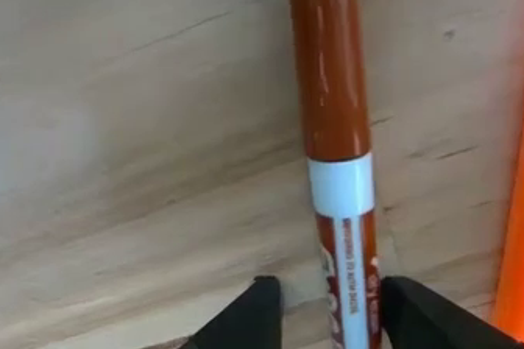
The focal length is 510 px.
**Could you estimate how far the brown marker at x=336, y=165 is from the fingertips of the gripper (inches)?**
roughly 1.6 in

